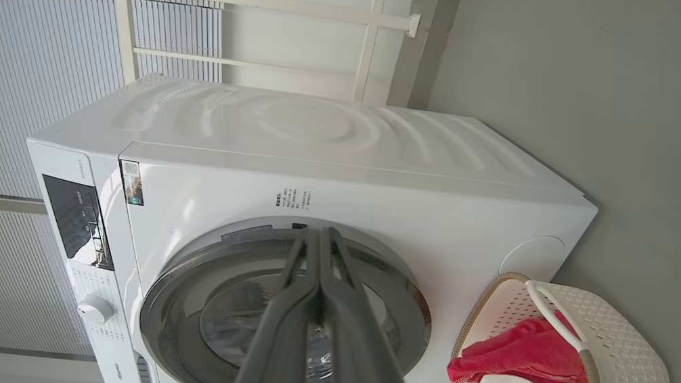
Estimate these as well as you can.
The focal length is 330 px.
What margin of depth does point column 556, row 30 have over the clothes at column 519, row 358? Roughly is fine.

0.23 meters

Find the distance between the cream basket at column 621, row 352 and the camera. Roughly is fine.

0.41 meters

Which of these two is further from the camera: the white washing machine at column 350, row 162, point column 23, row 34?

point column 23, row 34

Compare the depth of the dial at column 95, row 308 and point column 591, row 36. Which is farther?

point column 591, row 36

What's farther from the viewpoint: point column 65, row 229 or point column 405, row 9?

point column 405, row 9

